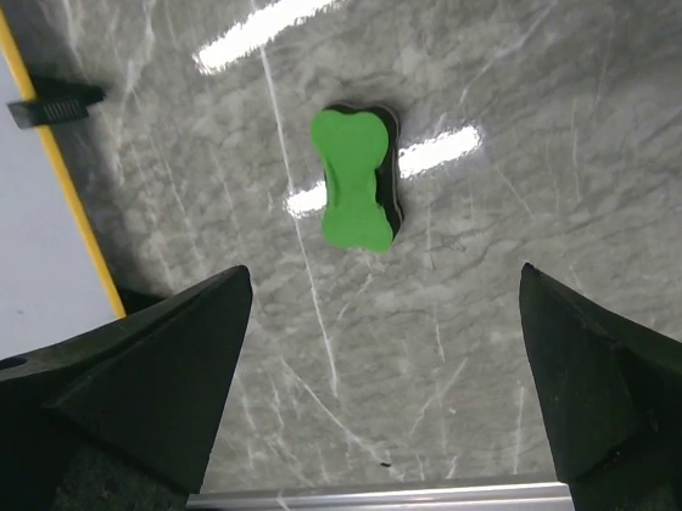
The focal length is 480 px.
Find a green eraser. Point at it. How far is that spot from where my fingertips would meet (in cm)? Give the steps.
Where the fingertips would meet: pixel (382, 278), depth ≈ 14.9 cm
Green eraser: pixel (356, 139), depth ≈ 21.3 cm
Forward = object depth - fingertip depth = 21.3 - 14.9 = 6.4 cm
Right of the fingertips ≈ -1.4 cm
Down from the fingertips ≈ -5.4 cm
Distance = √(forward² + right² + down²) = √(6.4² + (-1.4)² + (-5.4)²) = 8.5 cm
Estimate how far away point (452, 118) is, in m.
0.22
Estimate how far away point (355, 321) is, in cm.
30.0
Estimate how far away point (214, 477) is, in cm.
45.2
